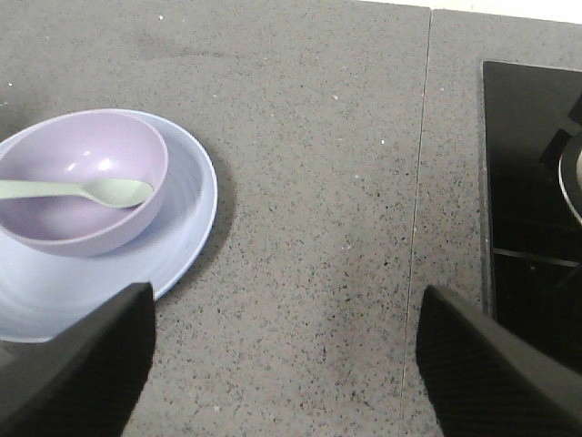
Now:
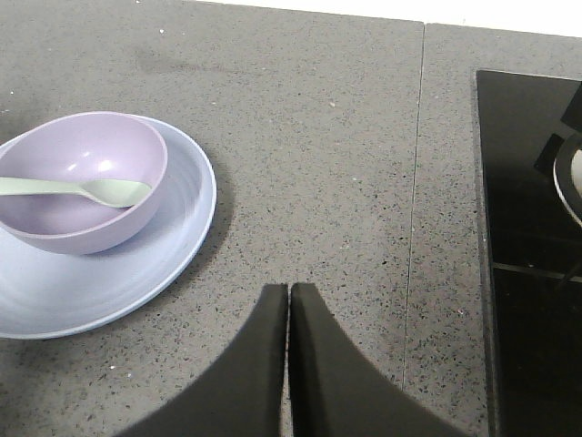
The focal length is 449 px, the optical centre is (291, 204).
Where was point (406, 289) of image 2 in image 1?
[408, 290]
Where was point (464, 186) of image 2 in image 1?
[467, 184]
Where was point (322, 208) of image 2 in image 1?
[324, 206]
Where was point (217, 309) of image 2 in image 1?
[219, 310]
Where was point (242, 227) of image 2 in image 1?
[243, 226]
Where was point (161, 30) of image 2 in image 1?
[160, 16]
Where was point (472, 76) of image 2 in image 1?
[479, 67]
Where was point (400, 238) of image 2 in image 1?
[402, 239]
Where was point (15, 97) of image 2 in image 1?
[13, 89]
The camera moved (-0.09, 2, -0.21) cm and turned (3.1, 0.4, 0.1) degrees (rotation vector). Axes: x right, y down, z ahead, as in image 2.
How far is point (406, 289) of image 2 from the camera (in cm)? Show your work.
In image 1: (408, 290)
Lens distortion: small
Corrected for the turn = (408, 290) rotated by (-3.1, -0.4, -0.1) degrees = (406, 315)
Shift in y = 315 - 289 = 26 px
Pixels from centre = 315 - 204 = 111 px
Depth = (focal length * move down - pixels from centre * move ahead) / shift = (449 * 2 - 111 * (-0.21)) / 26 = (898 - (-23.31)) / 26 = 921.31 / 26 = 35.4 cm
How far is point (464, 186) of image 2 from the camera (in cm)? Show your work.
In image 1: (467, 184)
Lens distortion: small
Corrected for the turn = (467, 184) rotated by (-3.1, -0.4, -0.1) degrees = (463, 208)
Shift in y = 208 - 186 = 22 px
Pixels from centre = 208 - 204 = 4 px
Depth = (focal length * move down - pixels from centre * move ahead) / shift = (449 * 2 - 4 * (-0.21)) / 22 = (898 - (-0.84)) / 22 = 898.84 / 22 = 40.9 cm
